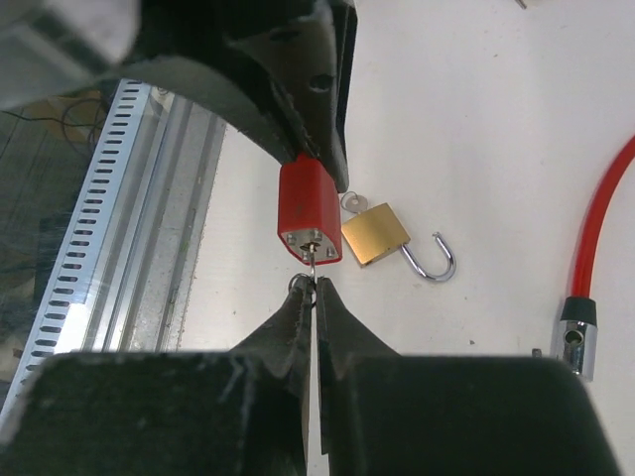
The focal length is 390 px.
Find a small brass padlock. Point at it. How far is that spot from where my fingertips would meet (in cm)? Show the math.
Where the fingertips would meet: pixel (315, 286), depth ≈ 14.9 cm
Small brass padlock: pixel (375, 233), depth ≈ 32.3 cm
Ahead = object depth - fingertip depth = 32.3 - 14.9 = 17.4 cm
Right of the fingertips ≈ 4.9 cm
Down from the fingertips ≈ -2.4 cm
Straight-line distance = √(ahead² + right² + down²) = √(17.4² + 4.9² + (-2.4)²) = 18.2 cm
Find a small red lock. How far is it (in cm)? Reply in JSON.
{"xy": [308, 195], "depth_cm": 14.2}
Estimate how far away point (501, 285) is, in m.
0.318
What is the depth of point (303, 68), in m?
0.107
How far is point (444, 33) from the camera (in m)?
0.422
